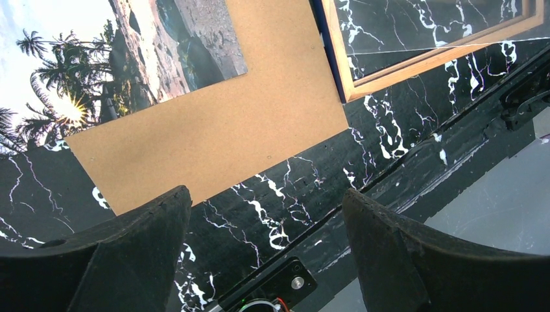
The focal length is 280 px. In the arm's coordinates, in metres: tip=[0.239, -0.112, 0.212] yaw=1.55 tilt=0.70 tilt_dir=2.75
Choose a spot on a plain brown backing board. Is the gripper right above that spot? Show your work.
Plain brown backing board: at (209, 138)
Going straight down, the gripper lands at: (218, 137)
Gap right in the picture: about -0.011 m
Gap up in the picture: about 0.000 m
Picture right, in the arm's axes = (cos(yaw), sin(yaw)) = (cos(1.55), sin(1.55)) = (0.021, 1.000)
Picture up, in the arm's axes = (-sin(yaw), cos(yaw)) = (-1.000, 0.021)
Move = gap right * picture right + gap up * picture up = -0.011 * (0.021, 1.000) + 0.000 * (-1.000, 0.021) = (0.000, -0.011) m
Target = tip + move = (0.239, -0.112) + (0.000, -0.011) = (0.239, -0.123) m
Distance to move = sqrt(0.000^2 + (-0.011)^2) = 0.011 m
Lined up (within 0.02 m)? 0.011 < 0.02, so yes
